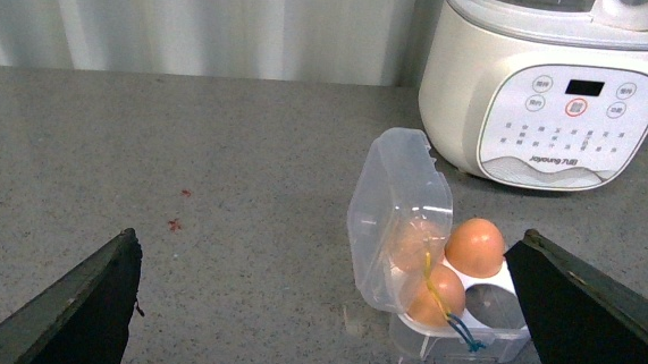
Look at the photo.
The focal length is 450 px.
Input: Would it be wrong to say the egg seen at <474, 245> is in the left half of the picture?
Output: yes
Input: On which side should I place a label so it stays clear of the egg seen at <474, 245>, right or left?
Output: left
